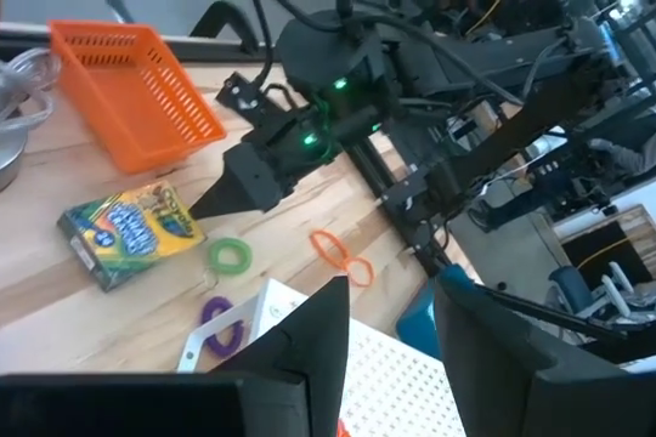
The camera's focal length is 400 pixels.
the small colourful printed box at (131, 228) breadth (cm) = 10.0
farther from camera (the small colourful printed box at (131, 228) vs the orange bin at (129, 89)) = orange bin
